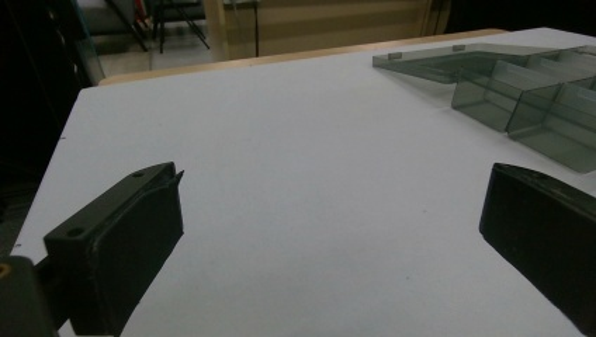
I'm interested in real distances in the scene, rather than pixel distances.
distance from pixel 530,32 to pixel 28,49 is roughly 1.355 metres
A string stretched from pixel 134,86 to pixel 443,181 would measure 0.333 metres.
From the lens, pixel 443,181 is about 0.208 metres away.
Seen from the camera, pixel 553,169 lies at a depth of 0.216 metres.
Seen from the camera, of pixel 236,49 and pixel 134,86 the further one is pixel 236,49.
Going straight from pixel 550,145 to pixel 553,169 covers 0.021 metres.
